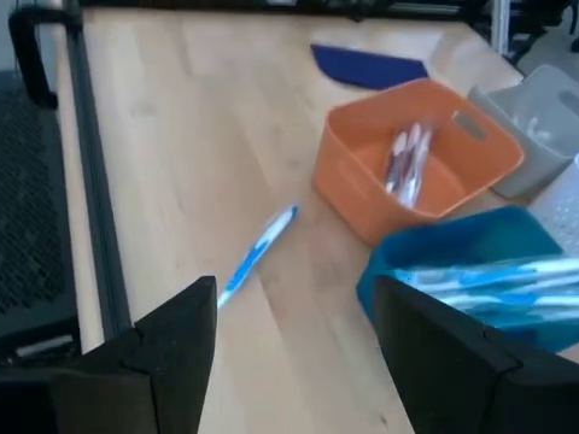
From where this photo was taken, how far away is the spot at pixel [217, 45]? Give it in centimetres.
54.1 cm
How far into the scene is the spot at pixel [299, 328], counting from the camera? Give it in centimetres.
33.1 cm
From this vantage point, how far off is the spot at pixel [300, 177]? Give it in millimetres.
436 mm
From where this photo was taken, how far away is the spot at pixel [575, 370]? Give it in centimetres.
6.3 cm
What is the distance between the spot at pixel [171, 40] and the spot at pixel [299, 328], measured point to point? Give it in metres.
0.417 m
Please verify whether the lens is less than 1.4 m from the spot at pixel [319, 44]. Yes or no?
Yes
